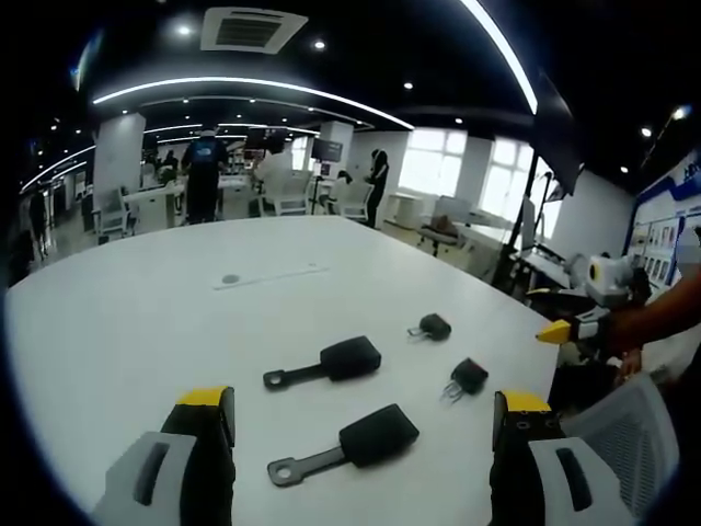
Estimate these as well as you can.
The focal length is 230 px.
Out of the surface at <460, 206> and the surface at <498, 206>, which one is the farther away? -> the surface at <498, 206>
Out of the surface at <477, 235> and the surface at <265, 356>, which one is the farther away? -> the surface at <477, 235>
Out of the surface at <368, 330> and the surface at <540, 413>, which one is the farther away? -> the surface at <368, 330>
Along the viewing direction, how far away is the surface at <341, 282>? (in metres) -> about 0.538 metres
